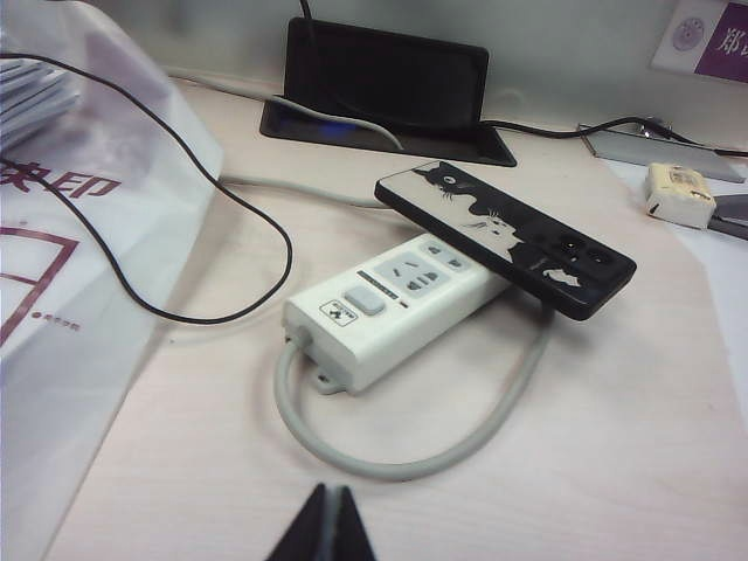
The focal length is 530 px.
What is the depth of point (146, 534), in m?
0.20
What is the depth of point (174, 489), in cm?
22.1
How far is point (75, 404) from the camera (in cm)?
23.8
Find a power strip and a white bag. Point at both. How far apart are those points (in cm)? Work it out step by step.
Power strip: pixel (372, 314), depth ≈ 27.5 cm
White bag: pixel (76, 336), depth ≈ 25.4 cm
Offset across the image ≈ 14.1 cm
Depth offset = 27.5 - 25.4 = 2.1 cm
Distance = sqrt(offset across the image^2 + depth offset^2) = sqrt(14.1^2 + 2.1^2) = 14.3 cm
